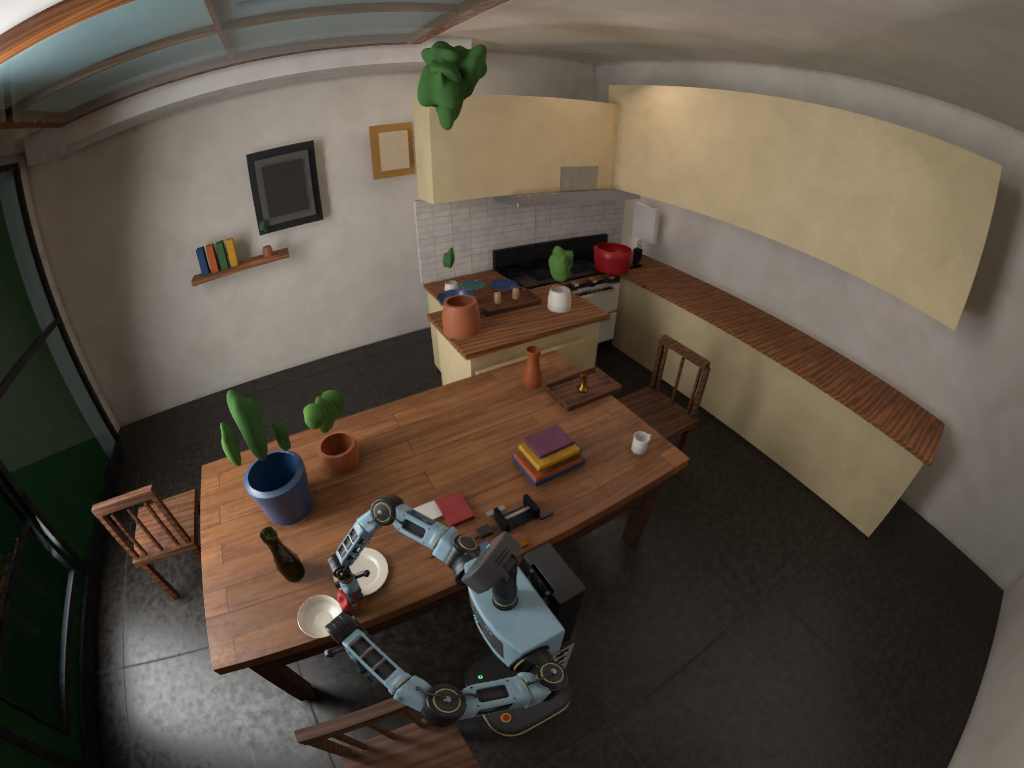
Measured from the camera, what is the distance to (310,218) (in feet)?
11.68

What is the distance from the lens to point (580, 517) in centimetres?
182.4

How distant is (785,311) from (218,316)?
5.56 m

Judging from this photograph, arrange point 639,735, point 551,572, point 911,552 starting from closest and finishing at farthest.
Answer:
point 551,572, point 639,735, point 911,552

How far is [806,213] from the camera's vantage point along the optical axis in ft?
7.42

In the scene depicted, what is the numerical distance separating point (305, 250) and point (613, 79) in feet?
13.20

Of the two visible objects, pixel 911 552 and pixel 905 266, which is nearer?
pixel 905 266

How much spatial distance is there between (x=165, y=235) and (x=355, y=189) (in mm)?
1979

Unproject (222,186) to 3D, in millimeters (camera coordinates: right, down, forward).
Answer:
(-2689, -1834, 3012)

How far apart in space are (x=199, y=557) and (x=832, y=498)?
4480 millimetres

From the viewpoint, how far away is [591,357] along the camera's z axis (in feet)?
11.02

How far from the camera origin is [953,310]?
1.52 metres

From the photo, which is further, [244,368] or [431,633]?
[244,368]

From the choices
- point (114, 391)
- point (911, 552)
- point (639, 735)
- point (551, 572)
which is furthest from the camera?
point (114, 391)

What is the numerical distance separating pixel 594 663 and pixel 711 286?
3512 millimetres

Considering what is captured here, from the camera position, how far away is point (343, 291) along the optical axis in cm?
424.5

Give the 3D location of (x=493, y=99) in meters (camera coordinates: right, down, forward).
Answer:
(-0.144, -2.215, 2.799)

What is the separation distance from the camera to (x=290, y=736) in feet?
4.81

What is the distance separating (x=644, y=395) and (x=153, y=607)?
393.9 cm

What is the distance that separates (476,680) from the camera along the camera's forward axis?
5.473 ft

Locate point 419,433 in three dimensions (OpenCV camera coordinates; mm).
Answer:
(-507, 272, 2285)

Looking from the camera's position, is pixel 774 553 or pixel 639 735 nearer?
pixel 639 735

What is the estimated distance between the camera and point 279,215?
3323 millimetres
